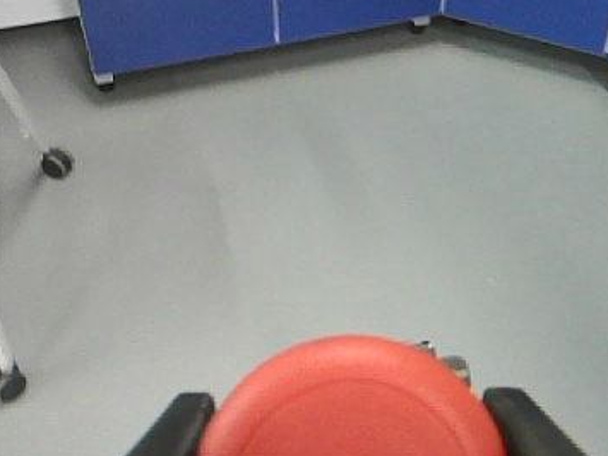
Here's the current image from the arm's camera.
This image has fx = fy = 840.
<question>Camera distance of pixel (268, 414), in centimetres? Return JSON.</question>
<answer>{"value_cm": 10.3}</answer>
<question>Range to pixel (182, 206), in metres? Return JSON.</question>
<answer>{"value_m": 1.625}</answer>
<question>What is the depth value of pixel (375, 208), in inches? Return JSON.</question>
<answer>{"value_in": 63.0}</answer>
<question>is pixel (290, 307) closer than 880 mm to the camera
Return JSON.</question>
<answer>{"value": false}</answer>
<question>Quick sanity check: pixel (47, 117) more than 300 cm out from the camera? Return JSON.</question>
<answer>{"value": false}</answer>
